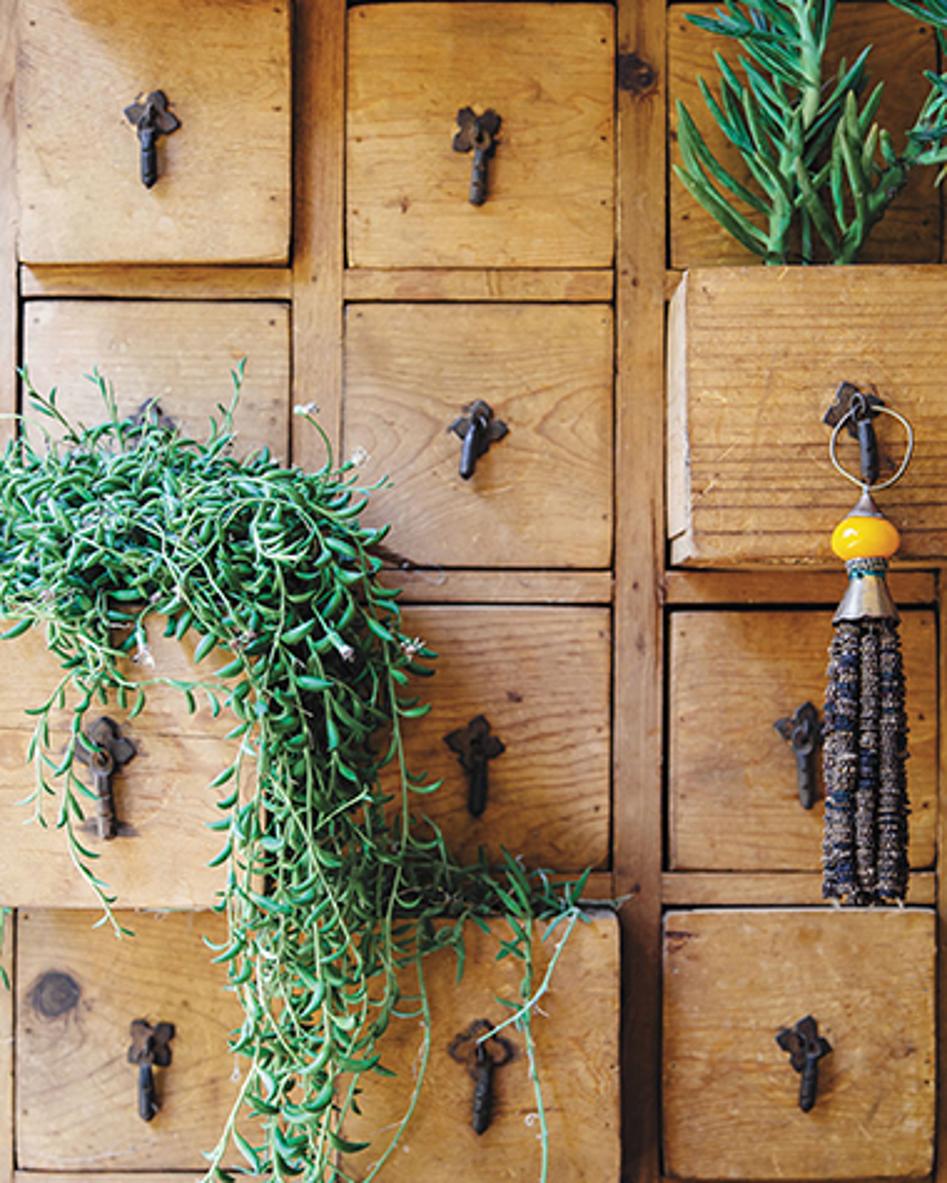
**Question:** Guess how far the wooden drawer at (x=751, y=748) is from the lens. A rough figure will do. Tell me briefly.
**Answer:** The range from the camera to the wooden drawer at (x=751, y=748) is 78 cm.

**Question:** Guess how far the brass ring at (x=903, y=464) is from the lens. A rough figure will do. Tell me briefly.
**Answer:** The range from the camera to the brass ring at (x=903, y=464) is 69 cm.

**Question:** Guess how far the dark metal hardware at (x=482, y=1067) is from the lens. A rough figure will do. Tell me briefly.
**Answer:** The range from the camera to the dark metal hardware at (x=482, y=1067) is 74 cm.

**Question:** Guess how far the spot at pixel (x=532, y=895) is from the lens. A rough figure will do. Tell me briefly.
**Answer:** The range from the camera to the spot at pixel (x=532, y=895) is 76 cm.

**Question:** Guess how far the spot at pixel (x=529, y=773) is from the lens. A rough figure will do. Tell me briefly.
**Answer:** The range from the camera to the spot at pixel (x=529, y=773) is 78 cm.

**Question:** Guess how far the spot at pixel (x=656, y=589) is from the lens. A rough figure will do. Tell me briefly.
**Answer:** The range from the camera to the spot at pixel (x=656, y=589) is 78 cm.

